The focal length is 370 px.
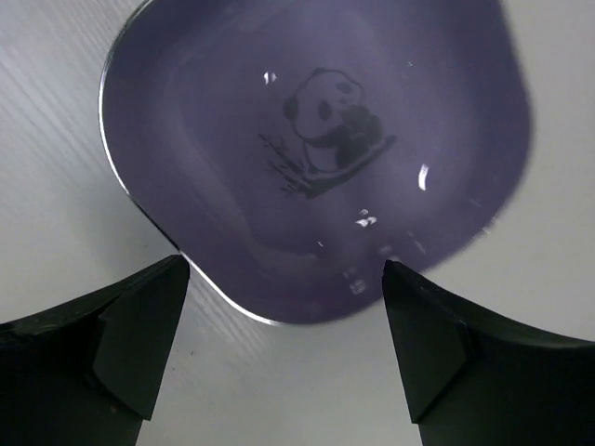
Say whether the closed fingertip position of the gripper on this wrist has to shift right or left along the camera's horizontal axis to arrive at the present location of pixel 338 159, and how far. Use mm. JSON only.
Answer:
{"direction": "right", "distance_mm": 25}

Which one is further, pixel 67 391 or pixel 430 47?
pixel 430 47

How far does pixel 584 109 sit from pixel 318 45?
5.52 inches

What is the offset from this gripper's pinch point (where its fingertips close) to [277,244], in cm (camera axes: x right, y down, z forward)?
(-0.4, -0.8, 3.1)

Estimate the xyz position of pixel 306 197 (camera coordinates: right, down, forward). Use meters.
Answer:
(0.004, -0.014, 0.173)

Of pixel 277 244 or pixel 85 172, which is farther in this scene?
pixel 277 244

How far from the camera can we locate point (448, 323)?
0.09m

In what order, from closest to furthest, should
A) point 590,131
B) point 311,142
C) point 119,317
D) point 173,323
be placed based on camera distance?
1. point 119,317
2. point 173,323
3. point 311,142
4. point 590,131

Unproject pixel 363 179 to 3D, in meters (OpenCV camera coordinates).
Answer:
(0.031, -0.022, 0.175)

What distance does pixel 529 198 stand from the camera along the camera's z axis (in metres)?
0.20

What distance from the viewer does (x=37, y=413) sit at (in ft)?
0.22

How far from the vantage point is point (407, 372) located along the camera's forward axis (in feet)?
0.38

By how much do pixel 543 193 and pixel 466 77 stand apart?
0.09 metres

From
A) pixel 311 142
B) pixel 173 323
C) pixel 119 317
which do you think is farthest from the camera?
pixel 311 142

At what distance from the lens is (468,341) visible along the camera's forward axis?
76 millimetres

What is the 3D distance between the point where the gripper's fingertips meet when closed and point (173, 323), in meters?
0.05

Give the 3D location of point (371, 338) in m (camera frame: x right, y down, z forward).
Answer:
(0.044, 0.067, 0.219)

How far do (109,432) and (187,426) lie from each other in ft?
0.50

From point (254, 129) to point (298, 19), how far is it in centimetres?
4.6

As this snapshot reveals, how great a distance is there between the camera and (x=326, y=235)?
183 millimetres

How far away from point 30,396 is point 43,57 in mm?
125

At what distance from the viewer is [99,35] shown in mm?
134

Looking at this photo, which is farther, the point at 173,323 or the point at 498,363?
the point at 173,323

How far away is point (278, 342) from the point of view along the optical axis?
208mm

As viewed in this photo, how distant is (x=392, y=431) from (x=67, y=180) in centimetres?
25.8

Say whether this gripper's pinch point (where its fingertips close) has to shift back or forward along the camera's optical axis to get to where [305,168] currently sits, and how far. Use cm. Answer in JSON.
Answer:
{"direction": "forward", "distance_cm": 1.8}

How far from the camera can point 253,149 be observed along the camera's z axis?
0.16 meters
